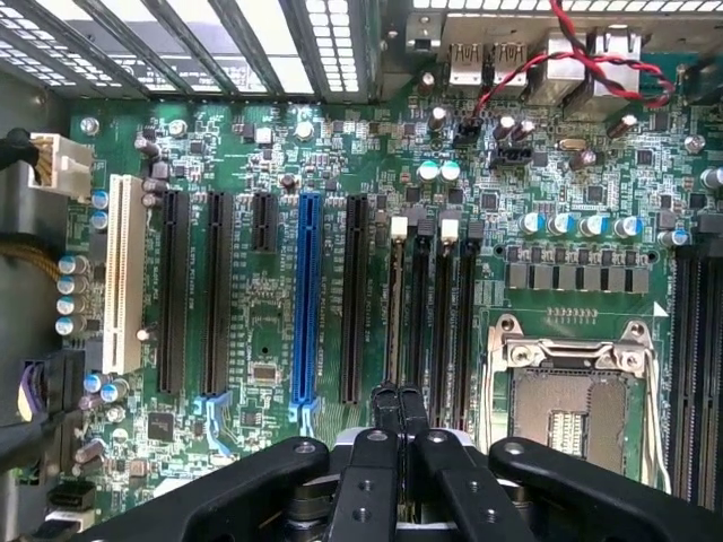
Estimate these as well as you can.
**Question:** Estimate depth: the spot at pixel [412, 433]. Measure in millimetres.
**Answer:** It's roughly 123 mm from the lens.

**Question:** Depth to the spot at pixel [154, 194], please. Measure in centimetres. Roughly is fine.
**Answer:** Roughly 19 cm.

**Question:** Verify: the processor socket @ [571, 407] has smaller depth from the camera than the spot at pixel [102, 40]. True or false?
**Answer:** False.

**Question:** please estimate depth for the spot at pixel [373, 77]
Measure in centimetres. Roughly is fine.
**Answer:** That's 17 cm.

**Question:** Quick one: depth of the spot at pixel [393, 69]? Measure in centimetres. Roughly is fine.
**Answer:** Approximately 19 cm.

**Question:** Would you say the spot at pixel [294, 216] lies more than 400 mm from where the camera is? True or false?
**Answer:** False.

